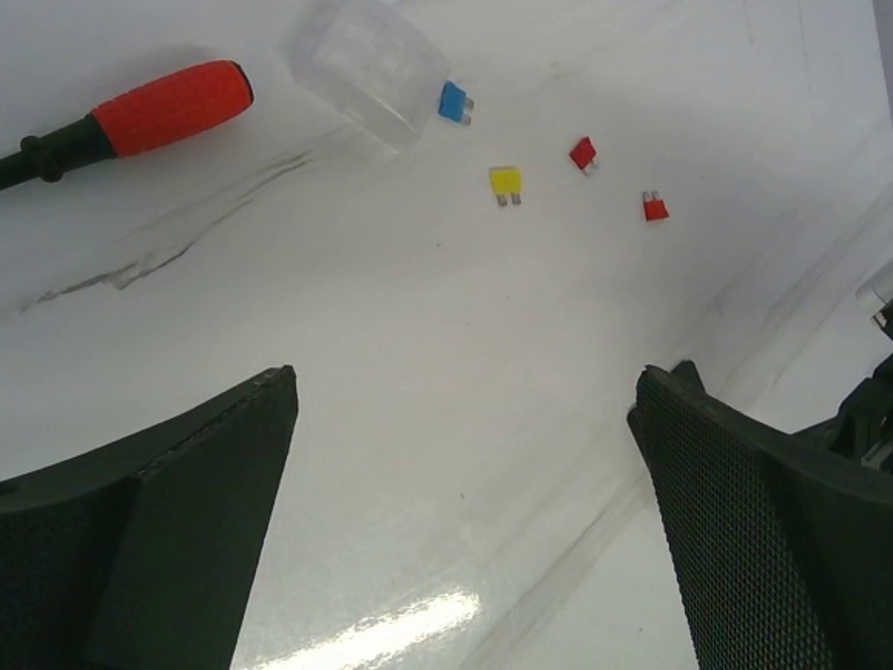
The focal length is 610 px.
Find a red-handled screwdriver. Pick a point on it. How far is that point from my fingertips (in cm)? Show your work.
Where the fingertips would meet: pixel (440, 375), depth ≈ 15.0 cm
Red-handled screwdriver: pixel (199, 98), depth ≈ 22.4 cm
Ahead = object depth − fingertip depth = 22.4 − 15.0 = 7.4 cm
Right of the fingertips ≈ -9.3 cm
Down from the fingertips ≈ -9.4 cm
Total distance = √(ahead² + right² + down²) = √(7.4² + (-9.3)² + (-9.4)²) = 15.2 cm
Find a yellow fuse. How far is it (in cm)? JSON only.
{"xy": [505, 179], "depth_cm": 32.8}
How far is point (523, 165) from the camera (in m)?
0.337
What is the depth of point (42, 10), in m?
0.216
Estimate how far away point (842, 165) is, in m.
0.559
